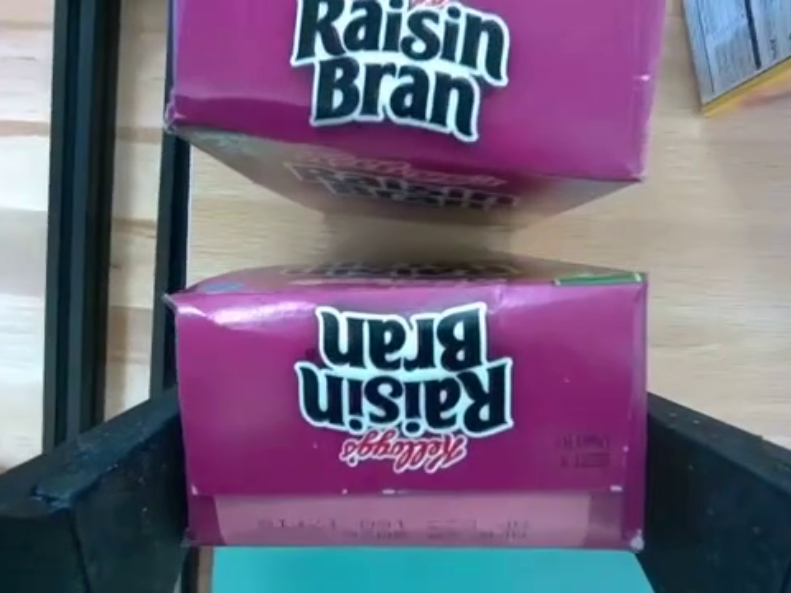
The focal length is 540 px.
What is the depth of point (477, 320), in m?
0.074
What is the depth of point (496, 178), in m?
0.085
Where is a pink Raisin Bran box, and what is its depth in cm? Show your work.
Location: (412, 396)
Edge pixels: (182, 400), (643, 405)
Size in pixels = √((643 − 182)² + (405 − 400)²) = 461 px
True size ≈ 6.6 cm
Distance from the camera = focal length × true size ÷ size in pixels = 540 × 6.6 ÷ 461 = 7.7 cm
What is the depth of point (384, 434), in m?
0.076
